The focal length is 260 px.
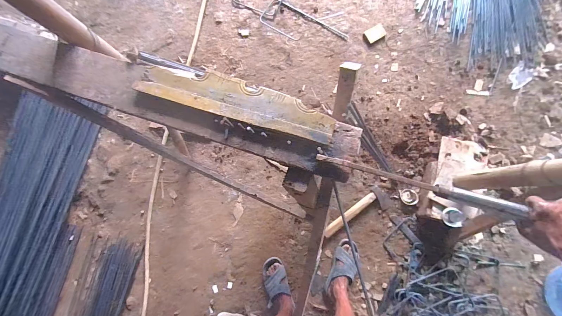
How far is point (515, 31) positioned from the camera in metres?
1.302

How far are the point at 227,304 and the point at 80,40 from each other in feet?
4.108

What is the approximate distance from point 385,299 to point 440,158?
2.330 feet

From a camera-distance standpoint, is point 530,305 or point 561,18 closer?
point 530,305

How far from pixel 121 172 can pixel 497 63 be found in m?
2.061

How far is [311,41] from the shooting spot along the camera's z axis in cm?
134.6

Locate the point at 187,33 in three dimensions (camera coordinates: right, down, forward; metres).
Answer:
(-0.565, -0.752, 1.566)

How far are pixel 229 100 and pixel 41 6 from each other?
0.456 meters

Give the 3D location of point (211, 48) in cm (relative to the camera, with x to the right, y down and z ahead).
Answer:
(-38.5, -60.8, 143.8)

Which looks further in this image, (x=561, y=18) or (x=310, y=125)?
(x=561, y=18)

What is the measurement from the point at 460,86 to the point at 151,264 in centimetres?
187.7

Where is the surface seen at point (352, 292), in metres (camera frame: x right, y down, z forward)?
(0.334, 0.630, 1.215)

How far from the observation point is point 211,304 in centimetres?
131.4

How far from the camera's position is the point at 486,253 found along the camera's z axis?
1219mm

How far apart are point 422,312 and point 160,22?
2.129 meters

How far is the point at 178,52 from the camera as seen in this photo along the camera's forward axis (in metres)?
1.437

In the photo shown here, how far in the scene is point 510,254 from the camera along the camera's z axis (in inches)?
47.10

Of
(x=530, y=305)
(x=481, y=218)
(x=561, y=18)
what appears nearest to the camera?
(x=481, y=218)

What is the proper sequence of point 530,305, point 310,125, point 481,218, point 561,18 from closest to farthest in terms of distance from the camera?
point 310,125, point 481,218, point 530,305, point 561,18

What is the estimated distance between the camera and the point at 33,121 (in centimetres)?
157.5

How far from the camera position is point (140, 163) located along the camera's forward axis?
1.484m

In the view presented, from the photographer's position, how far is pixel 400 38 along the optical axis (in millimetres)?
1344

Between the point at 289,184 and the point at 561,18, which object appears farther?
the point at 561,18
